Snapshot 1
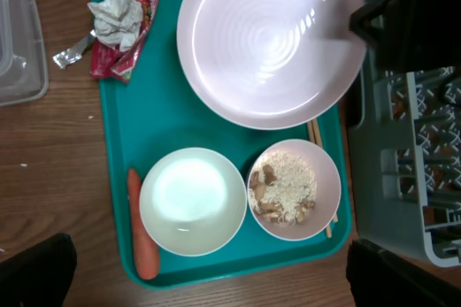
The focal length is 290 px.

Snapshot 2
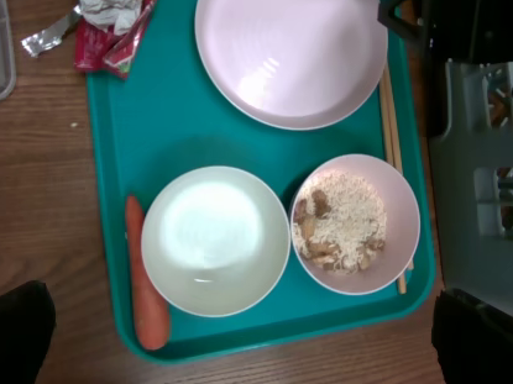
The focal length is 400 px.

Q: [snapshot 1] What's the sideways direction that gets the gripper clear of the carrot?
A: Right
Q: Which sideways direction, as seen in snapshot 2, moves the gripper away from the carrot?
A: Right
